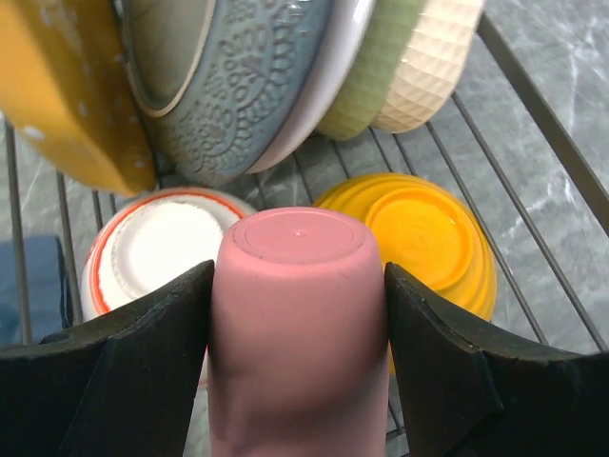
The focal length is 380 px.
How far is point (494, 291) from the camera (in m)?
0.206
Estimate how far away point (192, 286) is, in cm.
11.8
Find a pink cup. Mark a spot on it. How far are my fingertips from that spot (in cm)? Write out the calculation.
Where the fingertips would meet: pixel (298, 272), depth ≈ 14.9 cm
Pink cup: pixel (299, 386), depth ≈ 10.7 cm
Ahead = object depth − fingertip depth = 10.7 − 14.9 = -4.2 cm
Right of the fingertips ≈ 0.2 cm
Down from the fingertips ≈ 2.7 cm
Distance = √(ahead² + right² + down²) = √((-4.2)² + 0.2² + 2.7²) = 5.0 cm
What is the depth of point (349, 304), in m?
0.107
